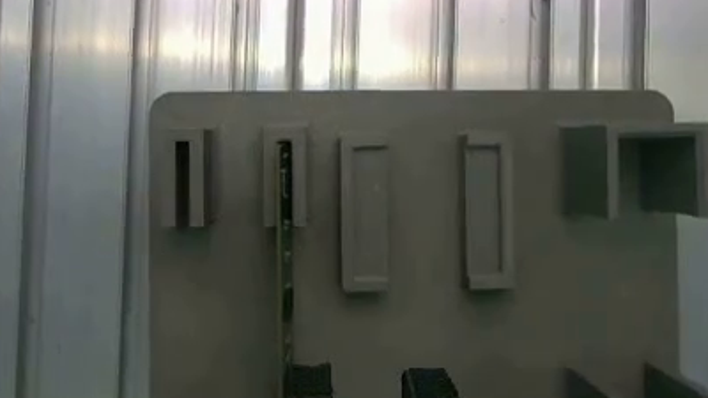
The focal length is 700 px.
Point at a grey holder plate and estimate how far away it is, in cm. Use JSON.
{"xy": [443, 255], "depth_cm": 27.0}
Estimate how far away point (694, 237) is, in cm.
28.5
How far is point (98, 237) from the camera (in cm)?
27.4
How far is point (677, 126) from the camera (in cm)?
23.9
